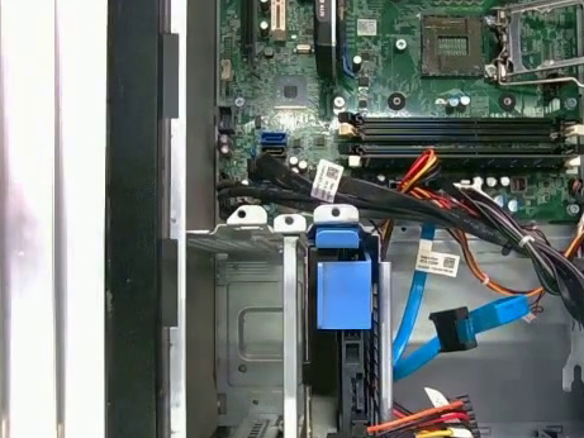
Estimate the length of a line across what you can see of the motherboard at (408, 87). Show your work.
Actual size ~ 24.2 cm
Opposite edges: (219, 87), (579, 87)
Size in the image = 579 - 219 = 360 px
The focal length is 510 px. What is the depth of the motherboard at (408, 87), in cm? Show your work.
Depth = focal length * actual size / size in the image = 510 * 24.2 / 360 = 34.3 cm
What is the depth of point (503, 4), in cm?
34.0
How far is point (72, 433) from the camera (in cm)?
35.0
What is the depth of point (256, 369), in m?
0.345
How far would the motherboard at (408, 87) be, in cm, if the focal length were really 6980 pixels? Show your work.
Depth = focal length * actual size / size in the image = 6980 * 24.2 / 360 = 469.2 cm
